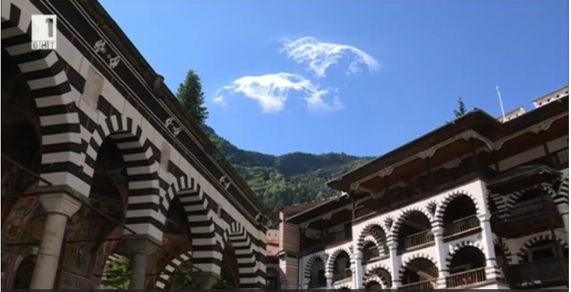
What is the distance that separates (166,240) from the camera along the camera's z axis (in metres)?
16.2

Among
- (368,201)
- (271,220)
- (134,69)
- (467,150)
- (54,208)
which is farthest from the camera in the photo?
(368,201)

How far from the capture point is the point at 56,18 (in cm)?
745

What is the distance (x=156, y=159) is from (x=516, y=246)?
50.9ft

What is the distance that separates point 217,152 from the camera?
1316 cm

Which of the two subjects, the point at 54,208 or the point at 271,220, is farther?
the point at 271,220

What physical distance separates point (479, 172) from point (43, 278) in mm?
17406

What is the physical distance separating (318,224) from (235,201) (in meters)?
16.9

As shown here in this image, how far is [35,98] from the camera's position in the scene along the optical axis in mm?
7434

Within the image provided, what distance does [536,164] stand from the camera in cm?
1934

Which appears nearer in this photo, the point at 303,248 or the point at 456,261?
the point at 456,261

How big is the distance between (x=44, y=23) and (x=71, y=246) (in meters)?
7.61

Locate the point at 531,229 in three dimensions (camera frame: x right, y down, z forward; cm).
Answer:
(911, 308, 1881)

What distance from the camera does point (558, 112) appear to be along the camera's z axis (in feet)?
62.3

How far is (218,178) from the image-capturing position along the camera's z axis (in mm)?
13477

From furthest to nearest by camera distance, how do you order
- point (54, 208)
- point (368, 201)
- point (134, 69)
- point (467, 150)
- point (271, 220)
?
1. point (368, 201)
2. point (467, 150)
3. point (271, 220)
4. point (134, 69)
5. point (54, 208)

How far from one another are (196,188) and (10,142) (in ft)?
13.3

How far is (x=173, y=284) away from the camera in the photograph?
2262 centimetres

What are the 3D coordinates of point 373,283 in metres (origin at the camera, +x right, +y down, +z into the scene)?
(4.44, 6.89, 25.56)

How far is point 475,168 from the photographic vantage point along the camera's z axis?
20359 mm

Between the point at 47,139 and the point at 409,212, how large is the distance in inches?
710

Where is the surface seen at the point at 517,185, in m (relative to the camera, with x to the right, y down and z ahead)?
(8.94, 1.52, 19.59)

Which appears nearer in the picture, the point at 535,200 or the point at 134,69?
the point at 134,69
